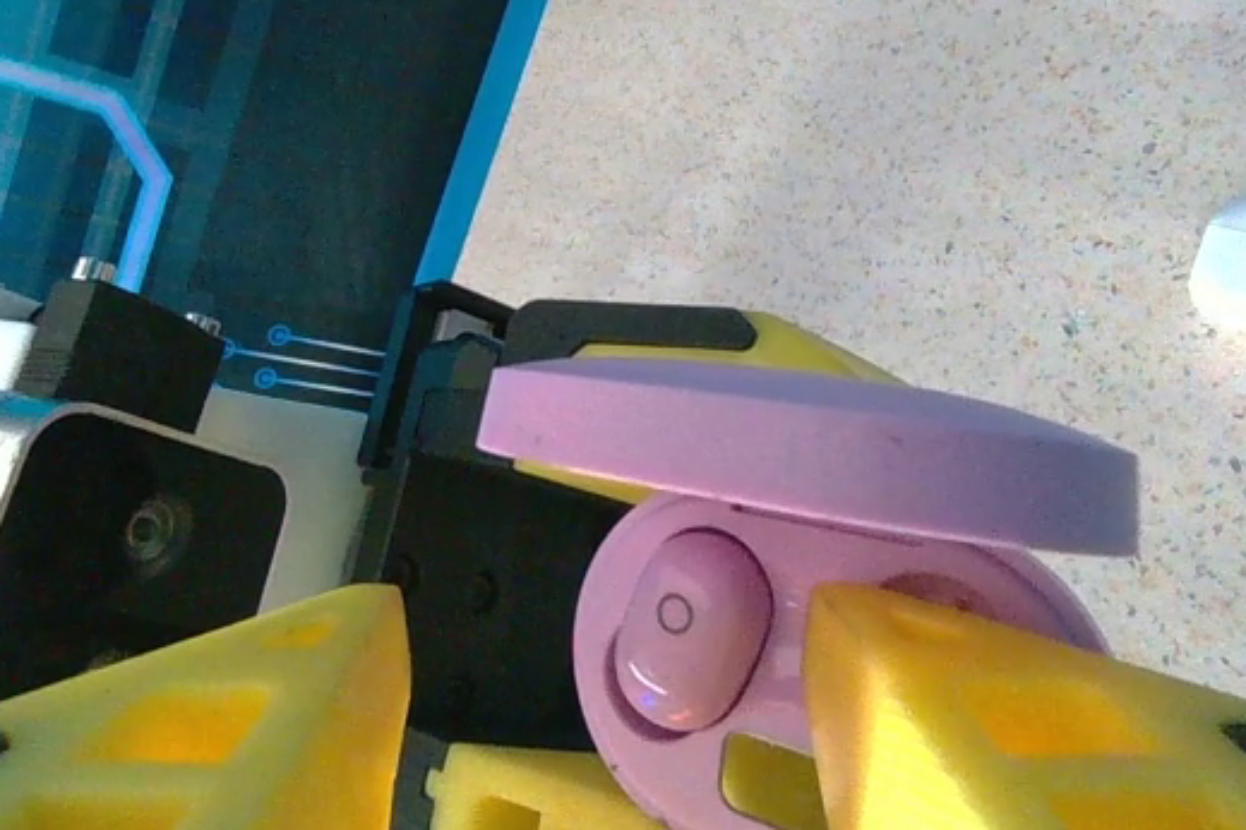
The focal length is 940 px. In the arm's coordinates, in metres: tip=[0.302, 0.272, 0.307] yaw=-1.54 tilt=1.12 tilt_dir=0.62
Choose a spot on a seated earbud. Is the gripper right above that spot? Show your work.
Seated earbud: pixel (673, 639)
Where the gripper would land: (675, 633)
Error right in the picture ~ -0.001 m
Error up in the picture ~ -0.001 m
Picture right, in the arm's axes = (cos(yaw), sin(yaw)) = (cos(-1.54), sin(-1.54)) = (0.031, -1.000)
Picture up, in the arm's axes = (-sin(yaw), cos(yaw)) = (1.000, 0.031)
Move = error right * picture right + error up * picture up = -0.001 * (0.031, -1.000) + (-0.001) * (1.000, 0.031) = (-0.001, 0.001) m
Target = tip + move = (0.302, 0.272) + (-0.001, 0.001) = (0.301, 0.273) m
Distance to move = sqrt((-0.001)**2 + 0.001**2) = 0.001 m
Lined up (within 0.02 m)? 0.001 < 0.02, so yes
